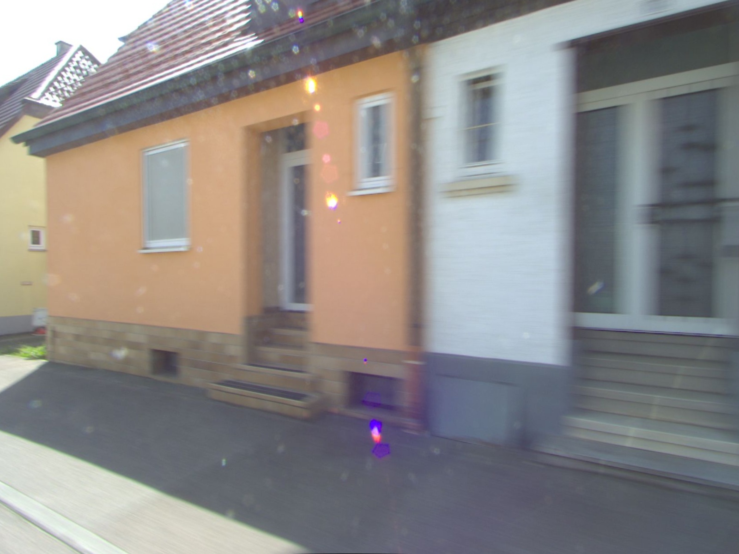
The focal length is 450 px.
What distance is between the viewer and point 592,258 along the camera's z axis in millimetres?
4336

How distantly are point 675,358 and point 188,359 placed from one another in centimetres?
542

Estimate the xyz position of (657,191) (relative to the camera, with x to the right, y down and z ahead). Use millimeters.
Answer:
(2479, -704, 4049)

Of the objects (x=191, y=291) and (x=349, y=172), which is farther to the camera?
(x=191, y=291)

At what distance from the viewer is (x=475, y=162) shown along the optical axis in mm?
4204

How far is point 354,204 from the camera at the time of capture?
4.66m

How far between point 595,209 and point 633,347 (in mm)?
1241

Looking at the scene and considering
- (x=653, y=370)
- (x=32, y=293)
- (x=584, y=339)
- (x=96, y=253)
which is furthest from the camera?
(x=32, y=293)

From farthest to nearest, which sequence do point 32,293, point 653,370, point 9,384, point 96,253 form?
point 32,293 > point 96,253 > point 9,384 > point 653,370

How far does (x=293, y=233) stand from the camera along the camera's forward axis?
20.4ft

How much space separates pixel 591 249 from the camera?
4339 millimetres

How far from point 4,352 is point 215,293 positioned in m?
6.62

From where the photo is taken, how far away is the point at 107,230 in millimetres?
6993

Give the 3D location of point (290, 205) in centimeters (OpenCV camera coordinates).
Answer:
(-107, -93, 612)

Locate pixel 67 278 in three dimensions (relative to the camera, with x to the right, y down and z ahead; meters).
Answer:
(-5.26, 0.02, 7.66)

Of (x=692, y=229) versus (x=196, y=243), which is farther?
(x=196, y=243)

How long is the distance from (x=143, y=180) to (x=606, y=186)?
5953mm

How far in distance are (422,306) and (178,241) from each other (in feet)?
12.3

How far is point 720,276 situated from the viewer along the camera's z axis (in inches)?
150

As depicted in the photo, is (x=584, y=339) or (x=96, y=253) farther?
(x=96, y=253)

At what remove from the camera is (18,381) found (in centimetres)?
636

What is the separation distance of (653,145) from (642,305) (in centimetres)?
133

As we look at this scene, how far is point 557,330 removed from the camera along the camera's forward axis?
3757 millimetres
